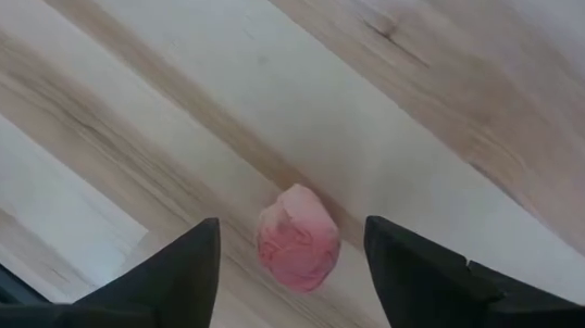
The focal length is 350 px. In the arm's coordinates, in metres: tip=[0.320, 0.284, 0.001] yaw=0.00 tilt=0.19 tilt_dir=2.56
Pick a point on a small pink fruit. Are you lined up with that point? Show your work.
Small pink fruit: pixel (297, 238)
Where the gripper would land: (293, 228)
Gap right in the image ~ 0.001 m
Gap up in the image ~ -0.001 m
Image right, in the arm's axes = (cos(yaw), sin(yaw)) = (cos(0.00), sin(0.00)) = (1.000, 0.000)
Image up, in the arm's axes = (-sin(yaw), cos(yaw)) = (0.000, 1.000)
Move = gap right * image right + gap up * image up = 0.001 * (1.000, 0.000) + (-0.001) * (0.000, 1.000) = (0.001, -0.001) m
Goal = tip + move = (0.320, 0.284) + (0.001, -0.001) = (0.321, 0.283) m
Length of the move = sqrt(0.001**2 + (-0.001)**2) = 0.001 m
Lined up (within 0.02 m)? 0.001 < 0.02, so yes
